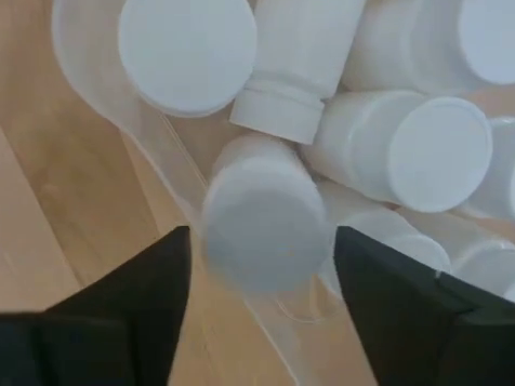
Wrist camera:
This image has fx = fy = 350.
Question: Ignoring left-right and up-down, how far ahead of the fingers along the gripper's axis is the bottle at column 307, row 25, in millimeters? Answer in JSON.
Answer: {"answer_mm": 45}

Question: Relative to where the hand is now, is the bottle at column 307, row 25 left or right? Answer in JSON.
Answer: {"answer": "right"}

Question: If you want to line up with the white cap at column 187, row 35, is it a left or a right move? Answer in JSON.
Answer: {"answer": "left"}

